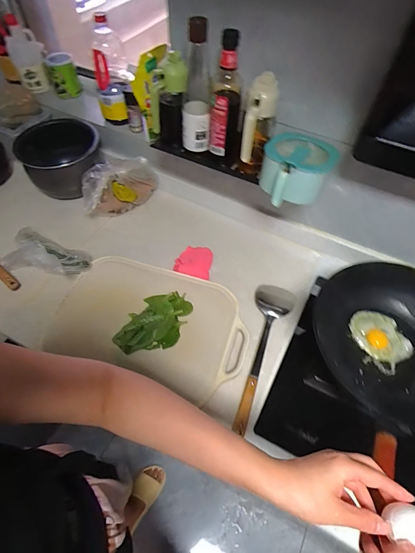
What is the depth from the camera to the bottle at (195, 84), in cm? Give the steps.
Edges: (198, 15), (195, 152)
Real size across the view ≈ 28.4 cm
Size in the image = √((198 − 195)² + (152 − 15)²) = 137 px
Focal length ≈ 320 px
Depth = focal length × real size ÷ size in the image = 320 × 28.4 ÷ 137 = 66.3 cm
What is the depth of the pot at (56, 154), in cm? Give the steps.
Edges: (12, 152), (99, 152)
Real size across the view ≈ 26.1 cm
Size in the image = 99 − 12 = 87 px
Depth = focal length × real size ÷ size in the image = 320 × 26.1 ÷ 87 = 96.0 cm
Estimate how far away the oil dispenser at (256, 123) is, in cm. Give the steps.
Edges: (268, 71), (249, 174)
Real size across the view ≈ 21.9 cm
Size in the image = √((268 − 249)² + (174 − 71)²) = 105 px
Depth = focal length × real size ÷ size in the image = 320 × 21.9 ÷ 105 = 66.7 cm
